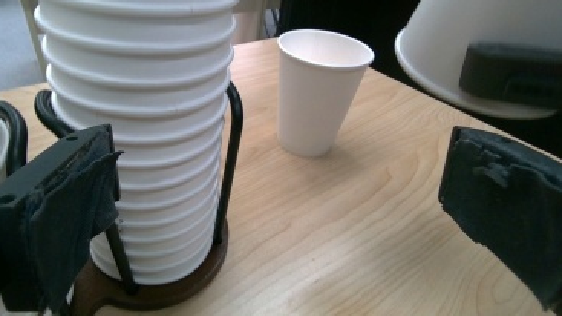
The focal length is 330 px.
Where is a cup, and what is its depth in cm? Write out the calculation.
Pixel: (334, 52)
Endpoints: (325, 31), (325, 152)
Size in pixels = 152 − 31 = 121 px
Physical size ≈ 12.5 cm
Distance from the camera = focal length × physical size / size in pixels = 330 × 12.5 / 121 = 34.1 cm
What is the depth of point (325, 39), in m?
0.344
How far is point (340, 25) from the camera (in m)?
1.437
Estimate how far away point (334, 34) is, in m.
0.340
